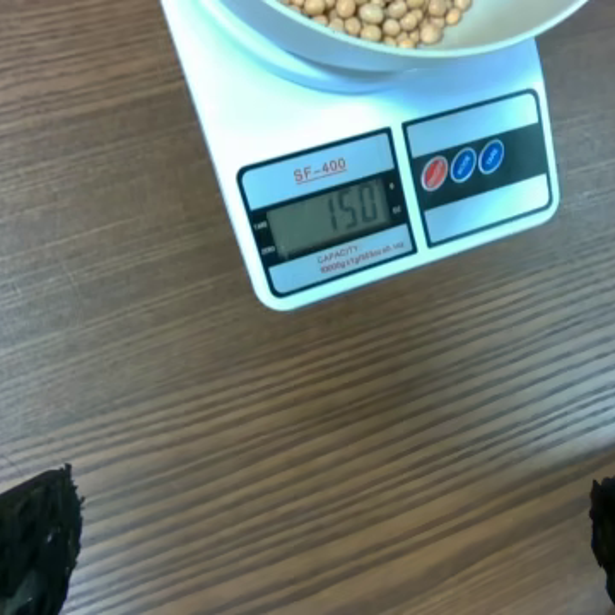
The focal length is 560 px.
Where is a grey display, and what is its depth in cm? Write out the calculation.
Location: (332, 216)
Edge pixels: (274, 235), (384, 201)
Span in pixels = sqrt((384 - 274)**2 + (235 - 201)**2) = 115 px
Actual span ~ 5.0 cm
Depth = focal length * actual span / span in pixels = 560 * 5.0 / 115 = 24.3 cm
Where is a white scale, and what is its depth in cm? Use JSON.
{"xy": [385, 173], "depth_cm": 23.6}
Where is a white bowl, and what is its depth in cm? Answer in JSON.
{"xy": [332, 50], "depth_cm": 15.7}
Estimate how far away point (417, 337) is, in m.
0.270
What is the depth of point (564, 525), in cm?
30.6
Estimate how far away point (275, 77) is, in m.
0.216
